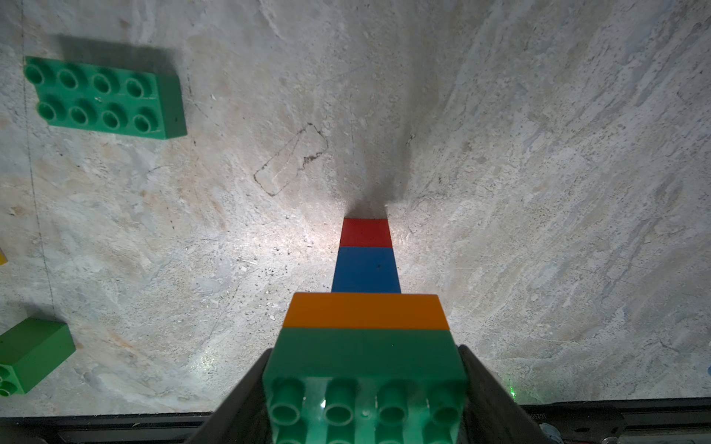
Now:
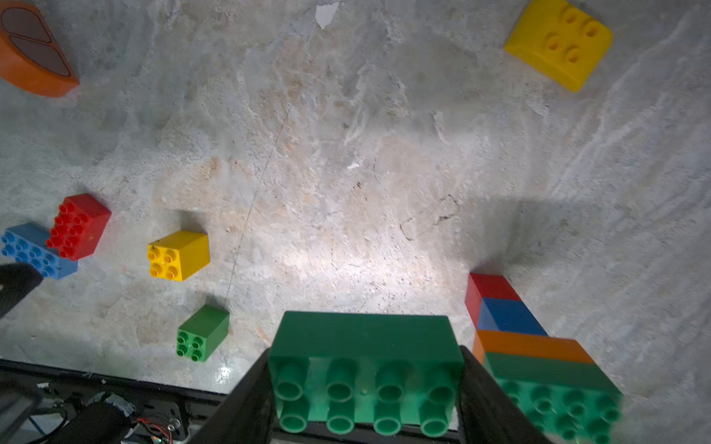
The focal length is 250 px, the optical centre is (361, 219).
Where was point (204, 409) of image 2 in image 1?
[89, 436]
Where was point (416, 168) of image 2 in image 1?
[252, 86]
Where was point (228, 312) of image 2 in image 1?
[64, 322]
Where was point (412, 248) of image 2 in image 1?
[279, 207]
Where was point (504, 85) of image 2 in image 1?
out of view
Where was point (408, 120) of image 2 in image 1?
[219, 4]
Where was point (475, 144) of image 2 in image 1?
[328, 39]
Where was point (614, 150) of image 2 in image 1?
[521, 29]
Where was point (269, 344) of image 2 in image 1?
[136, 352]
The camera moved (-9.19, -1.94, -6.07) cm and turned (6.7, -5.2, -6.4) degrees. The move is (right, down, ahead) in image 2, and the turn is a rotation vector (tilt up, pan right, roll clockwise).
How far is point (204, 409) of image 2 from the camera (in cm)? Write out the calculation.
Match in image 1: (89, 436)
Lens distortion: small, but non-square pixels can throw off triangulation
Depth ≈ 33.9 cm
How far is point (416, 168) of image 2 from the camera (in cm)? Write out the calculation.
Match in image 1: (252, 86)
Lens distortion: small, but non-square pixels can throw off triangulation
Depth ≈ 22.2 cm
